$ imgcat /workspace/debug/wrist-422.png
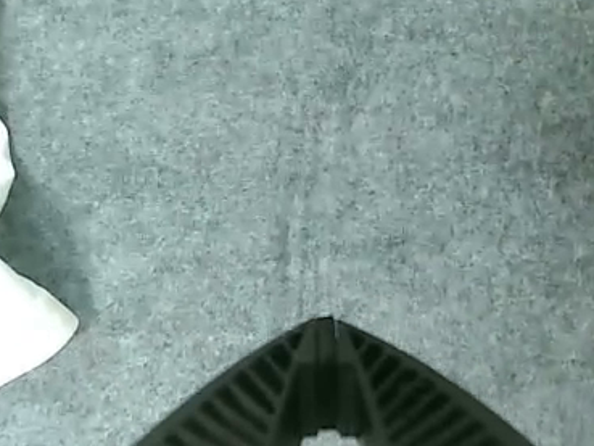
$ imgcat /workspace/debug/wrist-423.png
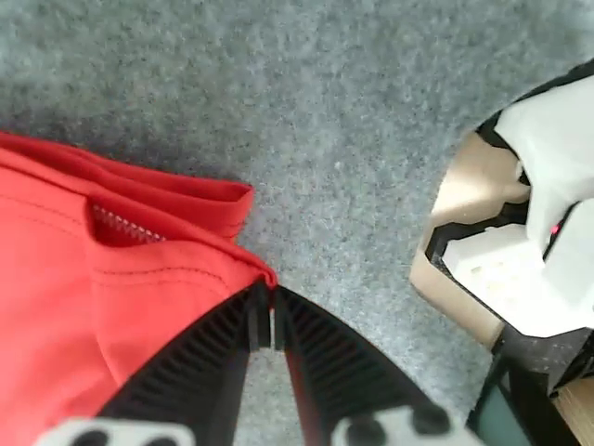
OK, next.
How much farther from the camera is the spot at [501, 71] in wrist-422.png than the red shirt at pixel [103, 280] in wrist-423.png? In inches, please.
4.5 inches
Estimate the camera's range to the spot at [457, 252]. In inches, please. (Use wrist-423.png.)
6.6 inches
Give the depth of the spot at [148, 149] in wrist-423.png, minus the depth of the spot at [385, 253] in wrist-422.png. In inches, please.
-4.6 inches
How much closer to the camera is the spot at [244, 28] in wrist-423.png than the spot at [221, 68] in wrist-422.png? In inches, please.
5.8 inches
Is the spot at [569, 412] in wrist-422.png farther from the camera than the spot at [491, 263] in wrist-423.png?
yes
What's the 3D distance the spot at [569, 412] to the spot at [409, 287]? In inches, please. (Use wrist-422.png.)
2.9 inches
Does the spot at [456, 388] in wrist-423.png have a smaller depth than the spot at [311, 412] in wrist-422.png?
no
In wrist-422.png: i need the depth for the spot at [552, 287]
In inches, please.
10.2 inches
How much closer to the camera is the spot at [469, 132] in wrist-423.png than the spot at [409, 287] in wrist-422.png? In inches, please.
4.6 inches
